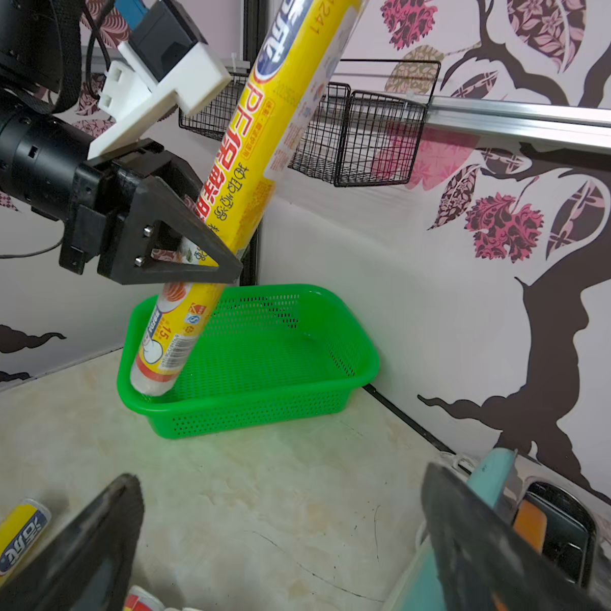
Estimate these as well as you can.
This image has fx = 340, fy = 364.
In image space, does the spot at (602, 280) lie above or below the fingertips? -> above
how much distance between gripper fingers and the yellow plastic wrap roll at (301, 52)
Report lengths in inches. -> 7.9 inches
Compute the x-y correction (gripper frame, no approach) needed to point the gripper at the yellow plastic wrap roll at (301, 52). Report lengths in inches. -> 0.4 inches to the right, 4.5 inches up
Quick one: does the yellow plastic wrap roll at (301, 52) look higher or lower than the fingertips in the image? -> higher
